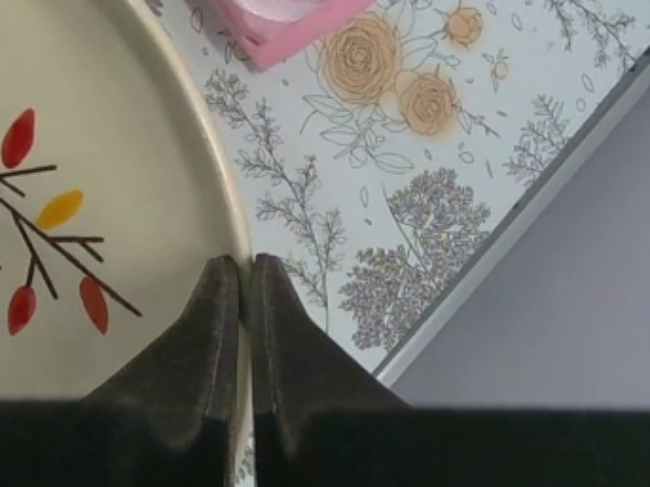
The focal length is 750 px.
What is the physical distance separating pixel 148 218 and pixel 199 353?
6.7 centimetres

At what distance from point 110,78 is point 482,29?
0.761ft

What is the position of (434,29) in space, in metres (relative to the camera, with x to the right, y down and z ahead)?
(0.048, -0.094, 0.326)

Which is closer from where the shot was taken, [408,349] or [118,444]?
[118,444]

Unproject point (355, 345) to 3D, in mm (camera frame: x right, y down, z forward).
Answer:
(13, 45, 339)

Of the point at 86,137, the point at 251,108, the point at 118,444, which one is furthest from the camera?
the point at 251,108

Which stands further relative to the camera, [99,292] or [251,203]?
[251,203]

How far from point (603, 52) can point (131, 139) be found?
11.79 inches

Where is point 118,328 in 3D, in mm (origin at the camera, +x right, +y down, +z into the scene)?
(-46, 19, 164)

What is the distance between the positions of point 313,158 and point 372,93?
3.9 centimetres

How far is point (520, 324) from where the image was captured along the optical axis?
369 millimetres

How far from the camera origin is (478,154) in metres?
0.352

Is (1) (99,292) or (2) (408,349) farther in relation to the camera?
(2) (408,349)

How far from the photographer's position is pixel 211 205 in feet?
0.491

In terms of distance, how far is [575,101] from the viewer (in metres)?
0.375

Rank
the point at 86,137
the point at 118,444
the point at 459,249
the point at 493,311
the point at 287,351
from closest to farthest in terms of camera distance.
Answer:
the point at 118,444 < the point at 287,351 < the point at 86,137 < the point at 459,249 < the point at 493,311

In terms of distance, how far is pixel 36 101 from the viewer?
152mm

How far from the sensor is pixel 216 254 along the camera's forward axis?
0.152 m

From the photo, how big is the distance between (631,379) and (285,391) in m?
0.271

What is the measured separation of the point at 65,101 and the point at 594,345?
0.870 feet

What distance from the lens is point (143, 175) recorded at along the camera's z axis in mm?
152

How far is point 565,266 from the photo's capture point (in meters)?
0.380

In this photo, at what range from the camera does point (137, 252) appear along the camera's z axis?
0.516ft
